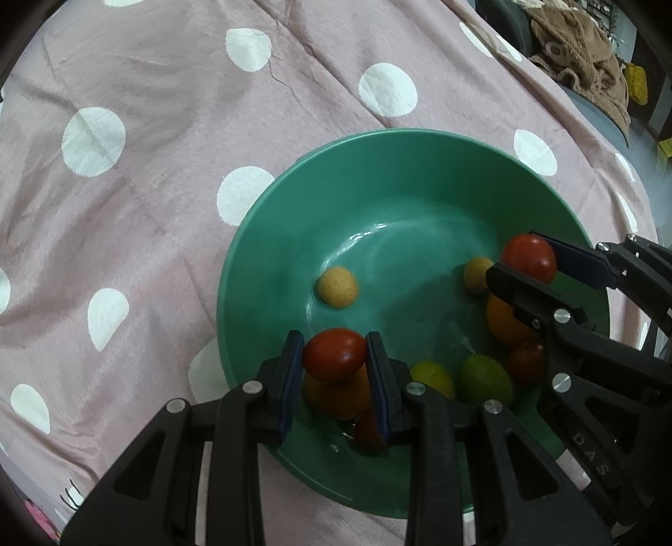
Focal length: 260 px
green bowl pixel: (269,235)
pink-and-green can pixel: Not found
red tomato (x, y): (335,354)
the yellow-green fruit at (432,376) observed depth: 12.7 centimetres
